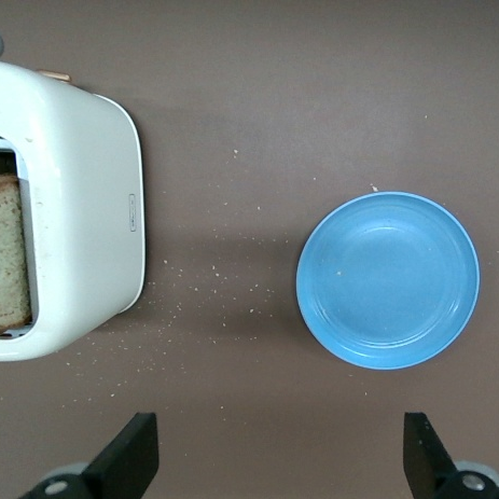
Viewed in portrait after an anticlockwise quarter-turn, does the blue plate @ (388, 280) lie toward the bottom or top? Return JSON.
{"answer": "top"}
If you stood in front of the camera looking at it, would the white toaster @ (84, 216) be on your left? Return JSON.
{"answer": "no"}
